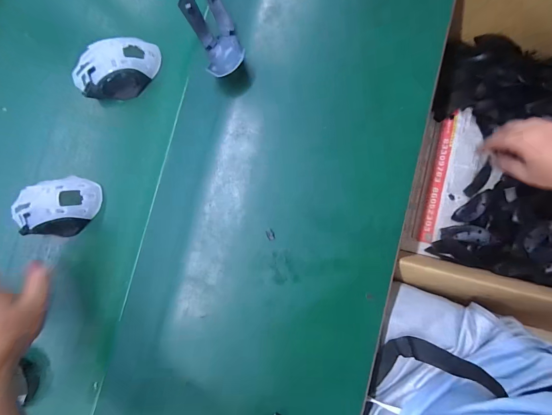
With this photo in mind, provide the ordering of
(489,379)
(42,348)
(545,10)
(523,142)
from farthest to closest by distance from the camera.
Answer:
(545,10)
(523,142)
(42,348)
(489,379)

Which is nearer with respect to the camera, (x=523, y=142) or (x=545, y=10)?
(x=523, y=142)

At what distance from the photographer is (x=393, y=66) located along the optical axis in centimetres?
33.0

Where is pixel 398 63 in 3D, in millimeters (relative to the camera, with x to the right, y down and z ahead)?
(150, -176, 328)

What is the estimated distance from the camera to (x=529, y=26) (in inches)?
17.19

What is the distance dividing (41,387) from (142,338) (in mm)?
130

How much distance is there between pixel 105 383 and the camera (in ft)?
1.083

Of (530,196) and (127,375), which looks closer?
(127,375)

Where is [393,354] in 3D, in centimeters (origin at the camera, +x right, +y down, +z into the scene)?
(14.9, 18.6, 33.9)

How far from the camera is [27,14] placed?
523 millimetres

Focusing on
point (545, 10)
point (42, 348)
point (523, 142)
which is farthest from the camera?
point (545, 10)

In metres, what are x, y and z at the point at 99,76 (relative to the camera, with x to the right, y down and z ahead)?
(-0.227, -0.168, 0.344)

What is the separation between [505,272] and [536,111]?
276 millimetres

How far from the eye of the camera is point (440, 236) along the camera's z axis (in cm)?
49.9

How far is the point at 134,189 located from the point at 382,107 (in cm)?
35.0

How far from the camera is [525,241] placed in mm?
450

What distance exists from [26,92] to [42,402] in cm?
54.4

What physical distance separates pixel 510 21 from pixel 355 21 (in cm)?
29.0

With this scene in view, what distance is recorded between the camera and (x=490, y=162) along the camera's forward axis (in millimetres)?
507

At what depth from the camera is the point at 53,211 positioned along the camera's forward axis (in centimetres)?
32.6

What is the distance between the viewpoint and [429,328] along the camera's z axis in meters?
0.333

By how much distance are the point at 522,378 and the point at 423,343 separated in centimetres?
10.1

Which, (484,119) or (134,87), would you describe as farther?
(484,119)
